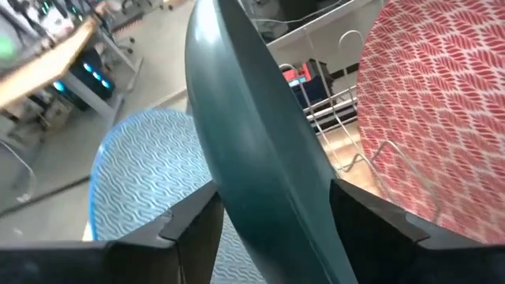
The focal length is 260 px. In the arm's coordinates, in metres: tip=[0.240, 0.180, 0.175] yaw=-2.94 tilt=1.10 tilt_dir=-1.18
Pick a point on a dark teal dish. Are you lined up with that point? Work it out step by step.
Dark teal dish: at (252, 158)
Going straight down, the gripper lands at: (278, 188)
Gap right in the image ≈ 0.000 m
Gap up in the image ≈ -0.007 m (measured parallel to the ground, though from here the point appears above the landing spot)
Image right, in the arm's axes = (cos(yaw), sin(yaw)) = (cos(-2.94), sin(-2.94)) = (-0.980, -0.200)
Image up, in the arm's axes = (-sin(yaw), cos(yaw)) = (0.200, -0.980)
Move = gap right × image right + gap up × image up = 0.000 × (-0.980, -0.200) + (-0.007) × (0.200, -0.980) = (-0.001, 0.007) m
Goal = tip + move = (0.240, 0.180) + (-0.001, 0.007) = (0.239, 0.187) m
Distance to move = √((-0.001)² + 0.007²) = 0.007 m
Lined up (within 0.02 m)? 0.007 < 0.02, so yes
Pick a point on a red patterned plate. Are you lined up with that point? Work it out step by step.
Red patterned plate: at (434, 111)
Going straight down, the gripper lands at: (278, 188)
Gap right in the image ≈ 0.104 m
Gap up in the image ≈ 0.085 m
Image right, in the arm's axes = (cos(yaw), sin(yaw)) = (cos(-2.94), sin(-2.94)) = (-0.980, -0.200)
Image up, in the arm's axes = (-sin(yaw), cos(yaw)) = (0.200, -0.980)
Move = gap right × image right + gap up × image up = 0.104 × (-0.980, -0.200) + 0.085 × (0.200, -0.980) = (-0.085, -0.104) m
Goal = tip + move = (0.240, 0.180) + (-0.085, -0.104) = (0.155, 0.076) m
Distance to move = √((-0.085)² + (-0.104)²) = 0.134 m
Lined up (within 0.02 m)? 0.134 ≥ 0.02, so no
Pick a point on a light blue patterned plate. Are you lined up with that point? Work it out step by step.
Light blue patterned plate: at (143, 189)
Going straight down, the gripper lands at: (278, 188)
Gap right in the image ≈ -0.099 m
Gap up in the image ≈ 0.031 m
Image right, in the arm's axes = (cos(yaw), sin(yaw)) = (cos(-2.94), sin(-2.94)) = (-0.980, -0.200)
Image up, in the arm's axes = (-sin(yaw), cos(yaw)) = (0.200, -0.980)
Move = gap right × image right + gap up × image up = -0.099 × (-0.980, -0.200) + 0.031 × (0.200, -0.980) = (0.103, -0.011) m
Goal = tip + move = (0.240, 0.180) + (0.103, -0.011) = (0.343, 0.169) m
Distance to move = √(0.103² + (-0.011)²) = 0.104 m
Lined up (within 0.02 m)? 0.104 ≥ 0.02, so no
